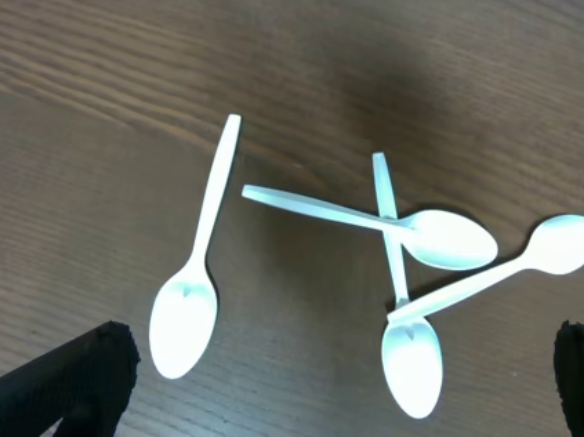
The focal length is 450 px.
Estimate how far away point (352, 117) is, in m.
0.321
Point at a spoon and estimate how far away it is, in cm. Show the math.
Location: (185, 306)
Opposite edges: (169, 378), (227, 117)
Size in the image = sqrt((227 - 169)**2 + (378 - 117)**2) = 267 px
Physical size ~ 16.9 cm
Distance = focal length * physical size / size in the image = 450 * 16.9 / 267 = 28.5 cm
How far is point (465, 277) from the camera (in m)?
0.292
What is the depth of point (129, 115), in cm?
30.3
